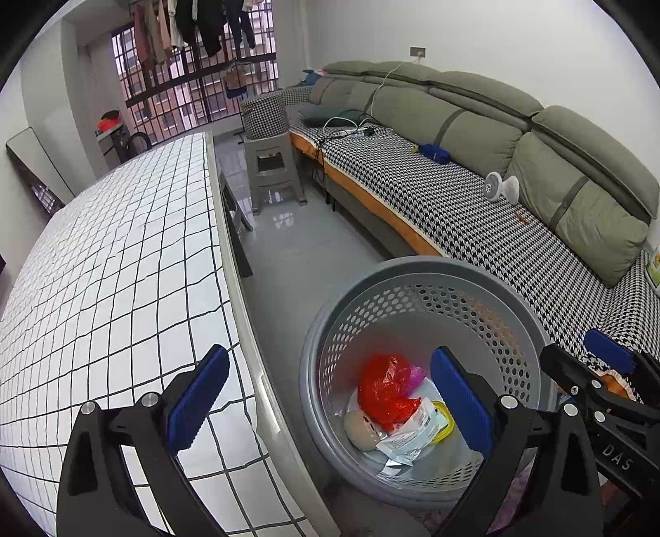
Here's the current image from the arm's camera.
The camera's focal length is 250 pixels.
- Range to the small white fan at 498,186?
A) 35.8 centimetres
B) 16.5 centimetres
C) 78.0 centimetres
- C
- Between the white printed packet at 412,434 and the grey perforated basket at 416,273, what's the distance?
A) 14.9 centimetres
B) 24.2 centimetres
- B
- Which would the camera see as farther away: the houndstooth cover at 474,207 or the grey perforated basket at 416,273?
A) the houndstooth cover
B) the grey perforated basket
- A
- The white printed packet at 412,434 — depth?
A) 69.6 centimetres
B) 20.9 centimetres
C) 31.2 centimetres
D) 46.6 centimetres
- C
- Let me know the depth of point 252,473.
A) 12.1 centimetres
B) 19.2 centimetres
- A
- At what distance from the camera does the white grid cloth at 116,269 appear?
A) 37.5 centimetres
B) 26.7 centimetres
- B
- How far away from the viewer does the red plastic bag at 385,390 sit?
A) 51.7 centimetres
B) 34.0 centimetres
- B
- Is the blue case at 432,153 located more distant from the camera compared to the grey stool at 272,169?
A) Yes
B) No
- B
